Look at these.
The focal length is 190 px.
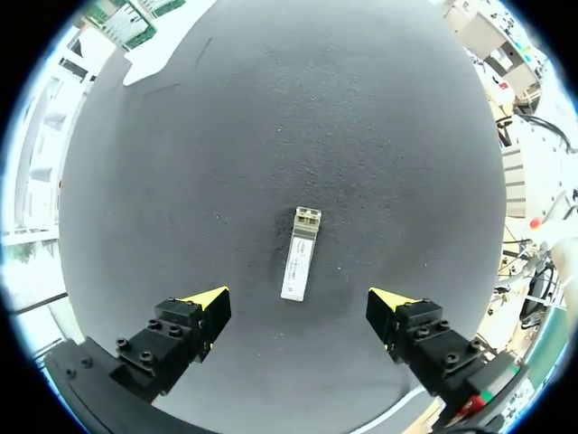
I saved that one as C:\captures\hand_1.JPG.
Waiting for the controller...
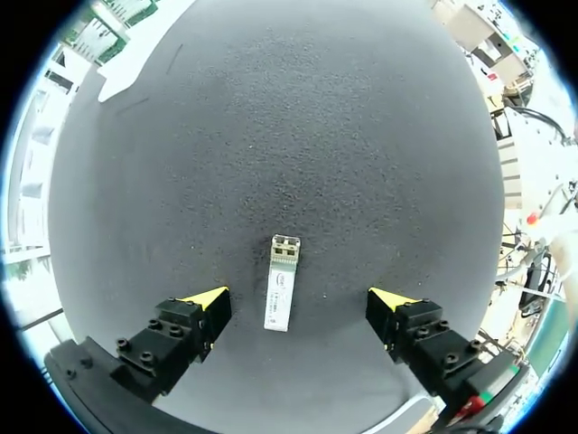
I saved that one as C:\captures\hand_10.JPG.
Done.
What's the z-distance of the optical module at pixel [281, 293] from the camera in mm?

about 95 millimeters

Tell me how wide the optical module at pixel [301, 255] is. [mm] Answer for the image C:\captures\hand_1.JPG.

about 13 millimeters

